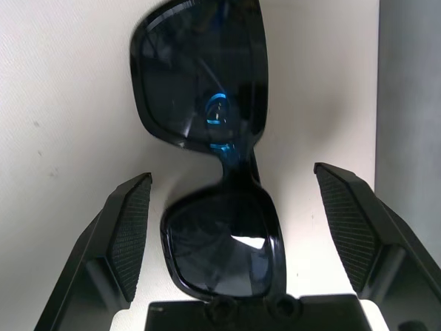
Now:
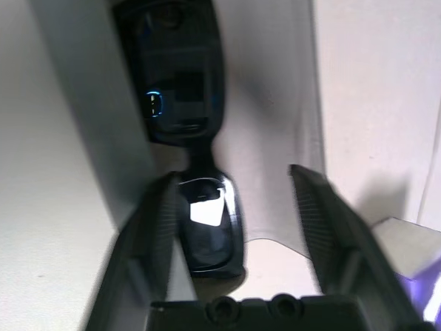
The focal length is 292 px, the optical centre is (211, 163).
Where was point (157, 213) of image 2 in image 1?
on the gripper
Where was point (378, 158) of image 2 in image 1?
out of view
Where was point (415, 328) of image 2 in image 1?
on the gripper
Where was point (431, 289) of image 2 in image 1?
out of view
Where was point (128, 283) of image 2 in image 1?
on the gripper
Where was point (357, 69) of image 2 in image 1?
out of view
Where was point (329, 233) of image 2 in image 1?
on the gripper
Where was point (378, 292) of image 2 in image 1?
on the gripper
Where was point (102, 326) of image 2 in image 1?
on the gripper
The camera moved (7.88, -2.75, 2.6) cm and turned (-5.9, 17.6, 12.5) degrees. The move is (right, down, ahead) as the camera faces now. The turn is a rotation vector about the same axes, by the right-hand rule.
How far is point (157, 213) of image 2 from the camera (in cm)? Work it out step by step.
In image 1: it moves with the camera, so can't triangulate
Depth ≈ 10.0 cm
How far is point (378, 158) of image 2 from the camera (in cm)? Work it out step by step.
In image 1: out of view, so can't triangulate
Depth ≈ 24.6 cm
